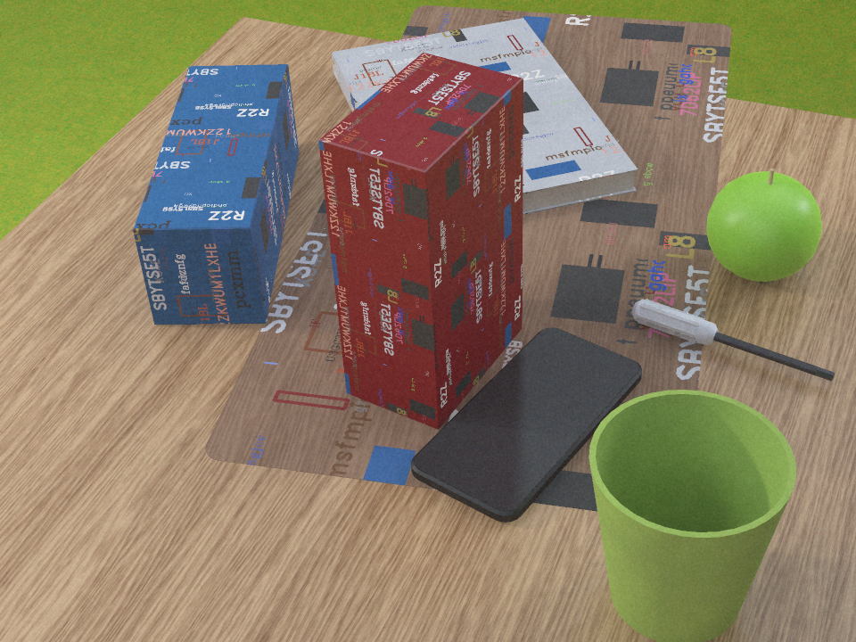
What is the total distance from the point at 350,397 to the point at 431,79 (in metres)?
0.191

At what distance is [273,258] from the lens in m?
0.856

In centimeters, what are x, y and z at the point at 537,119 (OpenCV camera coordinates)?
(7.9, -14.5, 96.1)

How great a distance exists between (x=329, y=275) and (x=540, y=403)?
18.6cm

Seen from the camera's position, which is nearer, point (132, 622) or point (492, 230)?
point (132, 622)

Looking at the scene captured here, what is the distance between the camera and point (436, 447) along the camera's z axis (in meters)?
0.727

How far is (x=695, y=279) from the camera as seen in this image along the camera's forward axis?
0.842 metres

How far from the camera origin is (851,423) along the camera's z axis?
2.424 ft

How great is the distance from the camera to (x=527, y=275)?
85.2 centimetres

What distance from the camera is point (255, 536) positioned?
694 millimetres

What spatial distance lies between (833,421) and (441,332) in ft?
0.742

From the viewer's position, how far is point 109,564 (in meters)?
0.684

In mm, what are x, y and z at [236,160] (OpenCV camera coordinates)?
(-120, -101, 834)

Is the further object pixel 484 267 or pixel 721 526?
pixel 484 267

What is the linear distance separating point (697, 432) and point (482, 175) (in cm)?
17.3

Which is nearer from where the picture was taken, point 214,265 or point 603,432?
point 603,432

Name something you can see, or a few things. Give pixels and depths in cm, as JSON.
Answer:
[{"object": "box", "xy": [427, 234], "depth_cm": 66.0}, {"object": "screwdriver", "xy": [710, 334], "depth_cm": 78.4}]

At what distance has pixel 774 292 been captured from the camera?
82.9 cm
